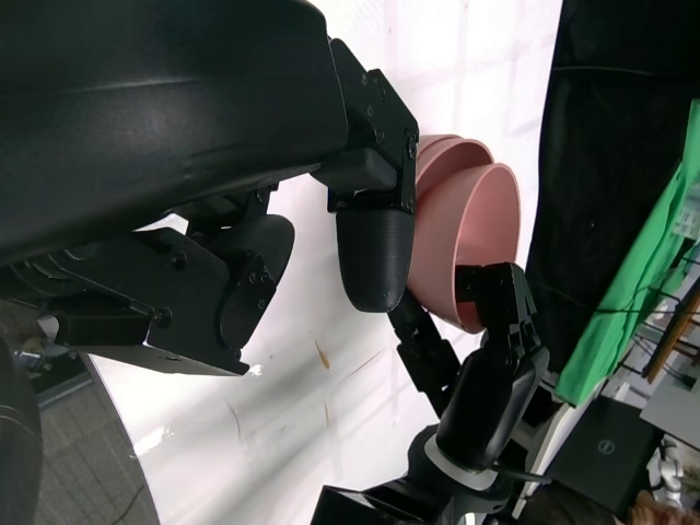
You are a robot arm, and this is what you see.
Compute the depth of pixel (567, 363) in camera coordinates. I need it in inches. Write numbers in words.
forty-three inches

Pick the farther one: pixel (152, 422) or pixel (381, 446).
pixel (381, 446)

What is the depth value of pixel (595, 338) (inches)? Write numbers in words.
thirty-nine inches

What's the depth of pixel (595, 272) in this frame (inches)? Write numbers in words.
thirty-seven inches

